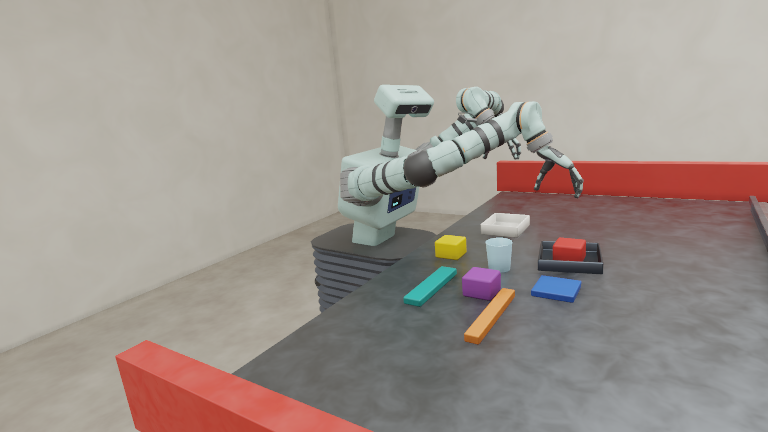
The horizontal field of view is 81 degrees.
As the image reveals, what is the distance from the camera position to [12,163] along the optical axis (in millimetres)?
2762

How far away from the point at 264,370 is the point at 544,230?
3.227ft

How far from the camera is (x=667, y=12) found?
3419 millimetres

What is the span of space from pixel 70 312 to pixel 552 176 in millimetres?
3215

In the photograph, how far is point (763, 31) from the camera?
10.359ft

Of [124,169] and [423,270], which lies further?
[124,169]

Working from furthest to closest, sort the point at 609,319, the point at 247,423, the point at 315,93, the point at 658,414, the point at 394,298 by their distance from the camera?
1. the point at 315,93
2. the point at 394,298
3. the point at 609,319
4. the point at 658,414
5. the point at 247,423

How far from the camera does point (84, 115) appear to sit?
3.074 metres

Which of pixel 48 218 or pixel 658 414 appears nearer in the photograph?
pixel 658 414

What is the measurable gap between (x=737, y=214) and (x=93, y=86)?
3.663 m

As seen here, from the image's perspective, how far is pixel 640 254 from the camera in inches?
46.50

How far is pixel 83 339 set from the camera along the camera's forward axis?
9.379ft

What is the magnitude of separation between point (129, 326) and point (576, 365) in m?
3.036

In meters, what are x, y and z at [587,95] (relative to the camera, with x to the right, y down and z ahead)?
(1.752, -1.037, 3.867)

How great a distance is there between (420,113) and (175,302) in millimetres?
2639

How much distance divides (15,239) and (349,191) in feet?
8.732

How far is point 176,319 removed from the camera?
3.016 m

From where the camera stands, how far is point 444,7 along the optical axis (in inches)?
170.60

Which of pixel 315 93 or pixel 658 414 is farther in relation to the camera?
pixel 315 93

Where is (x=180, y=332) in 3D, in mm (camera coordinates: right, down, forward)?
(-1283, 735, 2833)

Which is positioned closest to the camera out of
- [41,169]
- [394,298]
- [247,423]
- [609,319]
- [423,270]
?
[247,423]

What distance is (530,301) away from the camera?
98.5 cm

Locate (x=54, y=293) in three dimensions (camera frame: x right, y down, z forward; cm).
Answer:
(-220.1, 51.8, 300.1)
